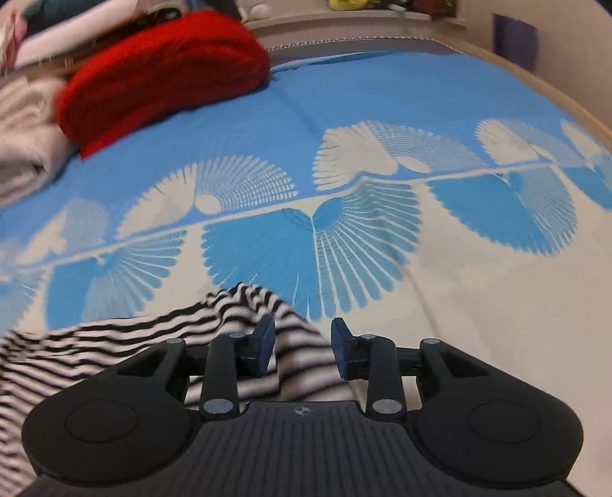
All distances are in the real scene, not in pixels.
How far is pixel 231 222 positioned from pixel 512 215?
356 millimetres

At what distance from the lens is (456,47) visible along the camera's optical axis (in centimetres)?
82.1

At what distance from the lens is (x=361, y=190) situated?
13.56 inches

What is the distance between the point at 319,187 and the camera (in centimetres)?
35.9

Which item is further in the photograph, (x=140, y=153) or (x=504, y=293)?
(x=140, y=153)

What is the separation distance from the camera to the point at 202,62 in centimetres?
51.5

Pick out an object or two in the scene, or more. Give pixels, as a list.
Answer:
- purple box (514, 38)

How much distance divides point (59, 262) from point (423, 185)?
1.874 feet

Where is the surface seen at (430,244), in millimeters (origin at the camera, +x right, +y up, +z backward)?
(132, 13, -280)

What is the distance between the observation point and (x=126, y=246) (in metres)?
0.35

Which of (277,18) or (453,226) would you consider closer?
(453,226)

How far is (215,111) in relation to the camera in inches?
23.18

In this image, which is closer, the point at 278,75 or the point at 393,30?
the point at 278,75

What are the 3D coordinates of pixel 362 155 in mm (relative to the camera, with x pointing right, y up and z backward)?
(85, 145, -389)

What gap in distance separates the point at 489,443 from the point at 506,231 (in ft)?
1.04

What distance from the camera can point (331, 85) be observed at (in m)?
0.58

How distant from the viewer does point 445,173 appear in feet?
1.14

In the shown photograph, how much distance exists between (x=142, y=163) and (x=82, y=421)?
579 mm
